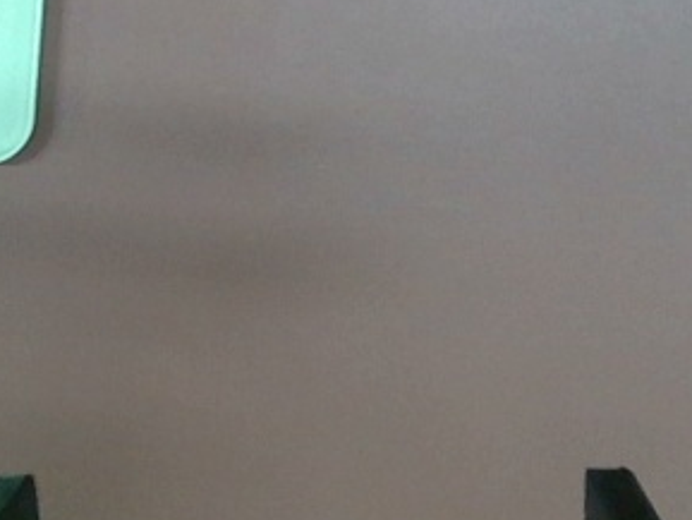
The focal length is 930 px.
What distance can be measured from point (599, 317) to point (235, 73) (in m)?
0.302

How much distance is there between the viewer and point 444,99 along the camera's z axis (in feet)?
2.016

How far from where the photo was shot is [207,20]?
1.997 feet

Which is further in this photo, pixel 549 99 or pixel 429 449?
pixel 429 449

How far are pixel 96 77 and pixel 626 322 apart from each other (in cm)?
40.1

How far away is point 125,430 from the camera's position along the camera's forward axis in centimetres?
68.9

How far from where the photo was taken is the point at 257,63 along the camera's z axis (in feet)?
2.016

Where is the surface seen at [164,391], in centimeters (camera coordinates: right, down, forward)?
(-12.9, 9.2, 68.0)

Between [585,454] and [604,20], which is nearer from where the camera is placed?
[604,20]

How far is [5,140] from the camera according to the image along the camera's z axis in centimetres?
63.5

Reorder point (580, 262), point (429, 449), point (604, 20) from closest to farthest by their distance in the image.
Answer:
1. point (604, 20)
2. point (580, 262)
3. point (429, 449)

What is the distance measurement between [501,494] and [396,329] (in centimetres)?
14.6

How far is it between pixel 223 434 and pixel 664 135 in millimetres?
373

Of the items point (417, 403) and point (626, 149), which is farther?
point (417, 403)

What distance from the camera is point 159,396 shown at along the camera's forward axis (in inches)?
26.81

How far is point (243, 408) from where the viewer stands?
0.680 m

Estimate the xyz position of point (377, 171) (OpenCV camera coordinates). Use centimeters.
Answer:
(2.1, -6.1, 63.0)

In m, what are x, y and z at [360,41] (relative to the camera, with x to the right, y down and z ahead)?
(0.010, -0.145, 0.607)

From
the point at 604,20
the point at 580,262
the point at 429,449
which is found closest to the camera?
the point at 604,20

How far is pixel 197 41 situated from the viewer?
0.613 metres

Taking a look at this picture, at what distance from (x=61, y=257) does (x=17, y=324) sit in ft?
0.195

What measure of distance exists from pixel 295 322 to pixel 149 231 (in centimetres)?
12.0

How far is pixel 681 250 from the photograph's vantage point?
0.634 m
